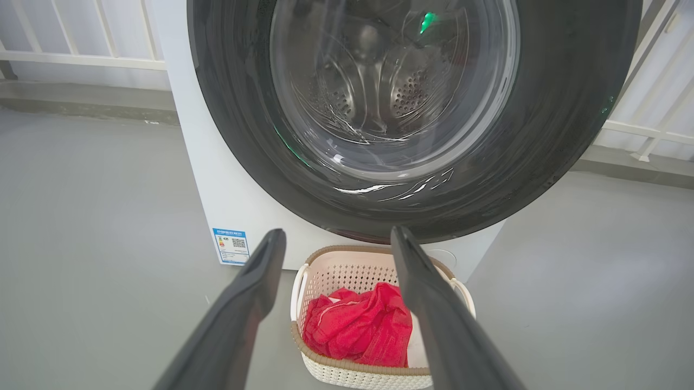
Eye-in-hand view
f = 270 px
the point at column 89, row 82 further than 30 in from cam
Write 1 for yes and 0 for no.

1

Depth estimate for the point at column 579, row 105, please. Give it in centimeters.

~32.9 cm

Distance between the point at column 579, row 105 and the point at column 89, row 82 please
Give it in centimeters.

~171.1 cm

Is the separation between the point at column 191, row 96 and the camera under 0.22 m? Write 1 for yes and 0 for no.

0

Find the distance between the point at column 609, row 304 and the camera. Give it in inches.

~28.8 in

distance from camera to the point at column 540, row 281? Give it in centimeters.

~75.4 cm

